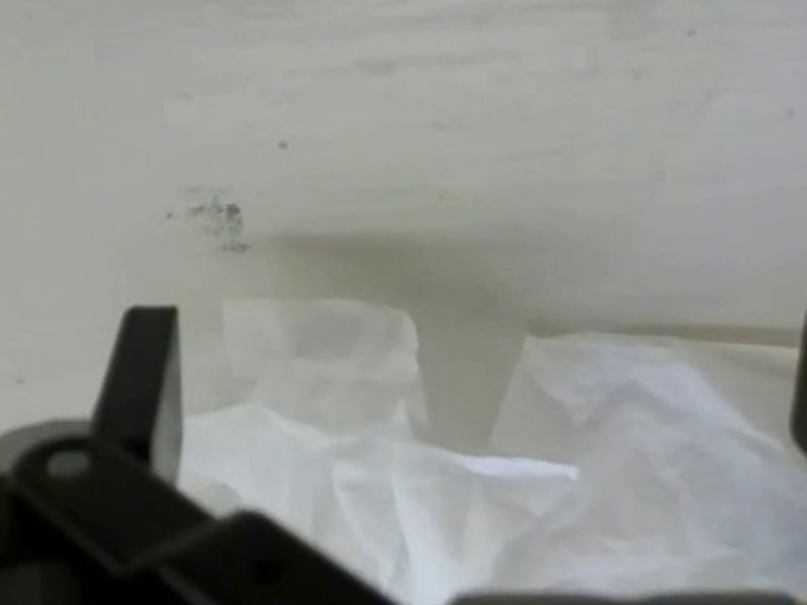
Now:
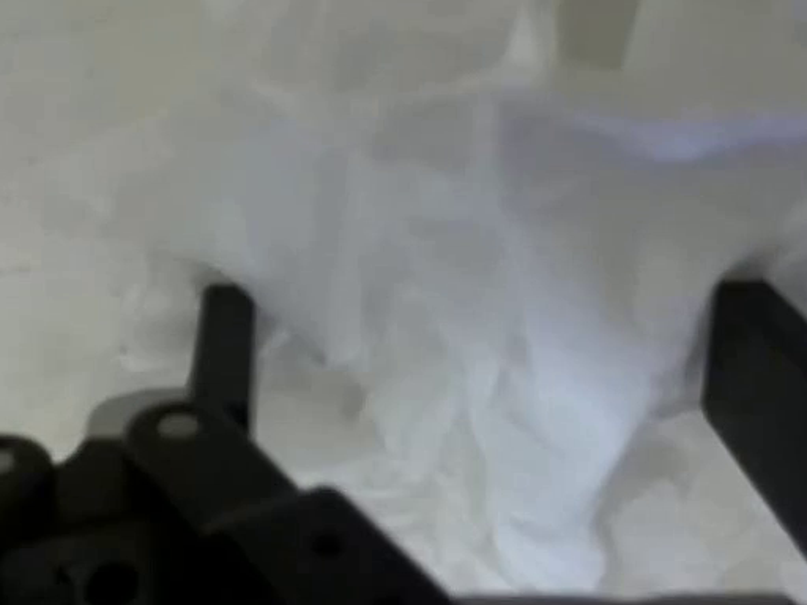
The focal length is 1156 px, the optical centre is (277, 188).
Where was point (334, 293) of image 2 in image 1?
[301, 522]
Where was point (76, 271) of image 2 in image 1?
hidden
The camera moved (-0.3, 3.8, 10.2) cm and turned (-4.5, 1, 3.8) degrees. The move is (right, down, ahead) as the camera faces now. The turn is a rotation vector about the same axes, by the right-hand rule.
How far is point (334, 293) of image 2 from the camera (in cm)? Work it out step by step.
In image 1: (301, 522)
Lens distortion: small
Without the rotation = (301, 522) rotated by (4.5, -1, -3.8) degrees = (299, 424)
Disparity in y = 424 − 293 = 131 px
Pixels from centre = 424 − 188 = 236 px
Depth = (focal length × move down − pixels from centre × move ahead) / disparity = (1156 × 3.8 − 236 × 10.2) / 131 = (4392.8 − 2407.2) / 131 = 1985.6 / 131 = 15.2 cm
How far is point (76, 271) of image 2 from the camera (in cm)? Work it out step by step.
In image 1: hidden, so can't triangulate
Depth by eye ≈ 16.5 cm
